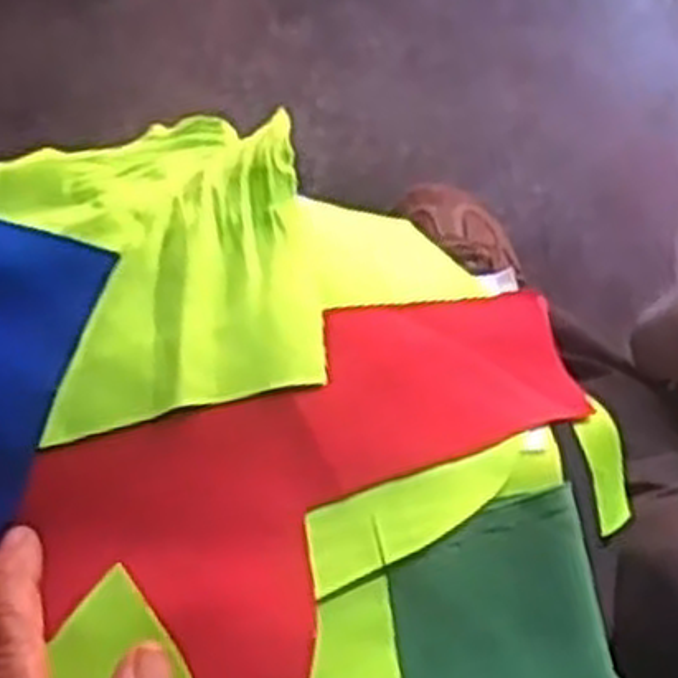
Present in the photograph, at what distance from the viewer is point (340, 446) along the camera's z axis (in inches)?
16.08

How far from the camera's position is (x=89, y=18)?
41.05 inches

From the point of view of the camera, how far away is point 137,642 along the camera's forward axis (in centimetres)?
37.1

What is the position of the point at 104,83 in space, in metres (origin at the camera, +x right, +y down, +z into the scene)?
(-0.183, -0.196, 1.021)

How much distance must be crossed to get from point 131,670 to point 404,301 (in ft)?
0.534

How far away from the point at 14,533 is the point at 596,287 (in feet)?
2.136

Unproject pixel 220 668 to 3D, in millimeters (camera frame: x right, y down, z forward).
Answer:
(-36, 100, 370)

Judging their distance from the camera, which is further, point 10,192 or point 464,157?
point 464,157

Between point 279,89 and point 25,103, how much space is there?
197 mm

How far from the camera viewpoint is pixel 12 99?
39.75 inches

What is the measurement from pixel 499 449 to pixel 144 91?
2.209ft

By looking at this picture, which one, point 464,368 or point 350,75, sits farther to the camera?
point 350,75

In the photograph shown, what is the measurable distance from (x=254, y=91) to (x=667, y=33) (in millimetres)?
336

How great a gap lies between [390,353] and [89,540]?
0.119 metres

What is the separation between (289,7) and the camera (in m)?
1.048

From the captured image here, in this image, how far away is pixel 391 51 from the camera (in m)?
1.035

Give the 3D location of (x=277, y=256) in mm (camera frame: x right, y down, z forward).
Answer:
(-21, -27, 438)

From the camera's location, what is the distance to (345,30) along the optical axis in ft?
3.417

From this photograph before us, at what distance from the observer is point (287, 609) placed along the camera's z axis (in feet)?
1.248

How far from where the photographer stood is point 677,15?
1061mm

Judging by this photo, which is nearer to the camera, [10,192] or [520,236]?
[10,192]
